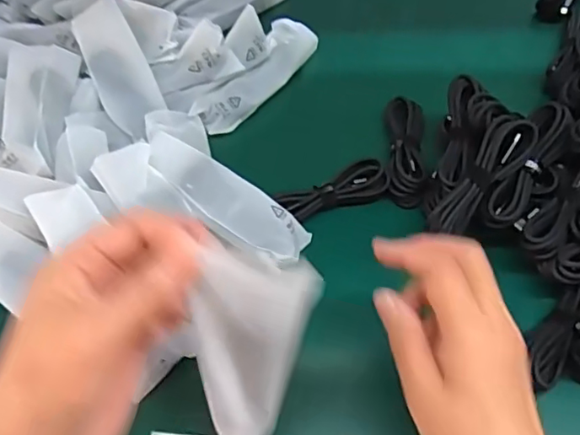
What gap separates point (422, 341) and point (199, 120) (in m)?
0.316

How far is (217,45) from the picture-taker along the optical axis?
20.07 inches

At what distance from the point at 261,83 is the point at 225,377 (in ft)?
1.064

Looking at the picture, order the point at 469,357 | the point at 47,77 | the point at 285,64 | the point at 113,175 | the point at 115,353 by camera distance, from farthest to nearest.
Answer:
the point at 285,64 → the point at 47,77 → the point at 113,175 → the point at 469,357 → the point at 115,353

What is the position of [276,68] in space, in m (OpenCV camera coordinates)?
(-0.013, -0.143, 0.546)

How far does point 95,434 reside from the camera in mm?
246

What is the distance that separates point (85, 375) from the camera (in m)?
0.224

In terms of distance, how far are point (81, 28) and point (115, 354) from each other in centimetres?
39.0

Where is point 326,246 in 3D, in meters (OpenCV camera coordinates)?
(0.030, 0.024, 0.467)

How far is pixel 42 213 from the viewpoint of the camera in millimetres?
398

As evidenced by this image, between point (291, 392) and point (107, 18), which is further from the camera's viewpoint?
point (107, 18)

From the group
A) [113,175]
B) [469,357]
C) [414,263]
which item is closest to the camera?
[469,357]

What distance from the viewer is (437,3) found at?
618 millimetres

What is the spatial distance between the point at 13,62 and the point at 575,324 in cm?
50.2

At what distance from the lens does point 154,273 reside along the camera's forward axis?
24.3 centimetres

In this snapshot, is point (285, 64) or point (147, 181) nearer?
point (147, 181)

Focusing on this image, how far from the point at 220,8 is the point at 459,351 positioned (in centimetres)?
44.8

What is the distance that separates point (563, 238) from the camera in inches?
15.76

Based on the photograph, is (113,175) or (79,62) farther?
(79,62)

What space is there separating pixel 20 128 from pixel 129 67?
0.365ft

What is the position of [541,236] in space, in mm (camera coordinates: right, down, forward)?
(177, 13, 401)

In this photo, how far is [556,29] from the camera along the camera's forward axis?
589 mm

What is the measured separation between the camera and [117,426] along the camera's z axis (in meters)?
0.261
